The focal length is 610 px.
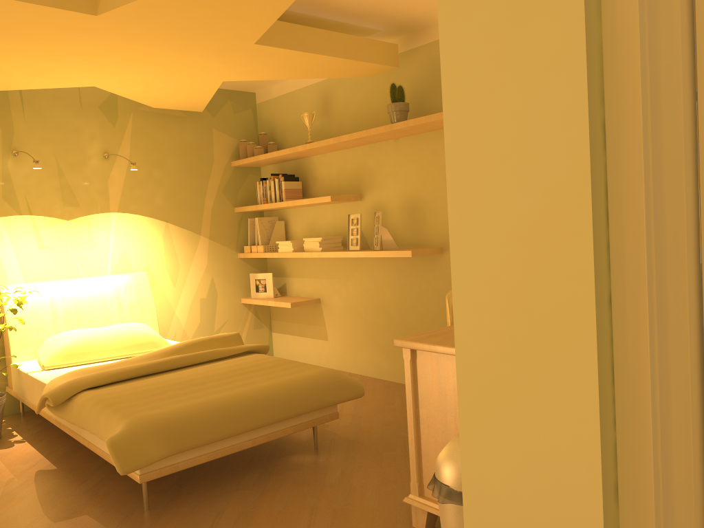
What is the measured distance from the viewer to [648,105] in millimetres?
1117

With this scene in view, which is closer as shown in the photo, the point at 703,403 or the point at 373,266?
the point at 703,403

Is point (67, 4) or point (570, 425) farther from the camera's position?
point (67, 4)

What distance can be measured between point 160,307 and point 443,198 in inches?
96.8

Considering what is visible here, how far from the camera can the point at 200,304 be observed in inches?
202

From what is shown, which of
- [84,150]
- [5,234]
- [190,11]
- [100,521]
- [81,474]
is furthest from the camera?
[84,150]

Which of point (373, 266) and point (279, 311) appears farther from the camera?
point (279, 311)

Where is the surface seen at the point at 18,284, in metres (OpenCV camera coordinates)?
(-2.28, 0.14, 4.18)

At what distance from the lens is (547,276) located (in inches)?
47.5

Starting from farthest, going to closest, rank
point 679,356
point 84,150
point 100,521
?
point 84,150 → point 100,521 → point 679,356

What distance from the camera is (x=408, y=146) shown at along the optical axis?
13.6ft

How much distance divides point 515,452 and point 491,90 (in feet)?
2.51

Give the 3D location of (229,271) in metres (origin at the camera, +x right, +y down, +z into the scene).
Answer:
(-1.07, 0.06, 5.31)

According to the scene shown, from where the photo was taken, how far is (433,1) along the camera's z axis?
3476 mm

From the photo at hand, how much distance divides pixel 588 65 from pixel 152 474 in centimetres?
220

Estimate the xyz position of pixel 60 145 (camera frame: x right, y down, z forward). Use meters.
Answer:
(-2.10, -0.85, 4.39)

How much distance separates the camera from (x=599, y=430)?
1.15 m

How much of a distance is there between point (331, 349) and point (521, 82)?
3.94 m

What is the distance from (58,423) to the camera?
3.25 m

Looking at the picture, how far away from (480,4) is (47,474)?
299 cm

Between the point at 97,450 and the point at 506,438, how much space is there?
7.09 feet

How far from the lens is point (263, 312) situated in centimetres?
555

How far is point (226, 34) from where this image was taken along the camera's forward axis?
3.09 meters
